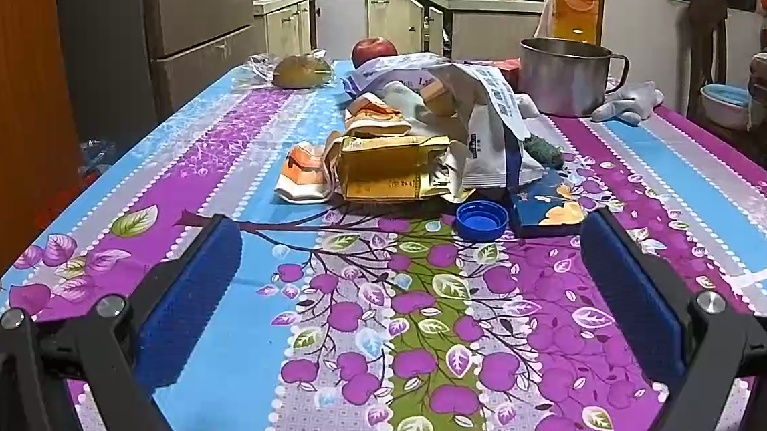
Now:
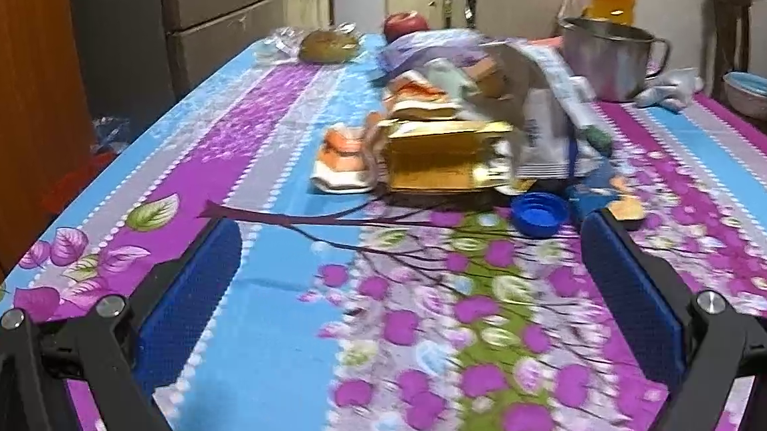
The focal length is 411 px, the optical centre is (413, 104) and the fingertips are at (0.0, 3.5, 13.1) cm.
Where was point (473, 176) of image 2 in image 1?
[419, 186]
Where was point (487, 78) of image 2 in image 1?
[438, 98]
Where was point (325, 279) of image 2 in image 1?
[282, 276]
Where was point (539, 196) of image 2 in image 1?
[482, 204]
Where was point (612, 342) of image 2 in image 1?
[539, 334]
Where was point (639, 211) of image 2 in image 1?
[580, 216]
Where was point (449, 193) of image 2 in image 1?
[398, 201]
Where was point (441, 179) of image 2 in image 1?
[389, 189]
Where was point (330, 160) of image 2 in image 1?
[292, 174]
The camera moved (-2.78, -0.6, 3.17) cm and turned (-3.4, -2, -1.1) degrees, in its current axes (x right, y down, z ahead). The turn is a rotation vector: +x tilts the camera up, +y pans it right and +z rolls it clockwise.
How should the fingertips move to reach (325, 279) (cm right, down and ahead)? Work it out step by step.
Same point in image 1: (282, 276)
Lens distortion: too large to triangulate
Estimated depth ≈ 22.0 cm
Right of the camera ≈ -5.1 cm
Down from the camera ≈ 10.2 cm
From the fingertips = (right, down, depth) - fingertips = (-5.1, 10.2, 22.0) - (0.0, 3.5, 13.1) = (-5.1, 6.7, 8.9) cm
Would the fingertips close on that exact spot? no
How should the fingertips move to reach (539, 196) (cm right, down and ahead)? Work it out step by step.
Same point in image 1: (482, 204)
Lens distortion: too large to triangulate
Estimated depth ≈ 28.2 cm
Right of the camera ≈ 9.1 cm
Down from the camera ≈ 6.7 cm
From the fingertips = (right, down, depth) - fingertips = (9.1, 6.7, 28.2) - (0.0, 3.5, 13.1) = (9.1, 3.2, 15.1) cm
Would the fingertips close on that exact spot? no
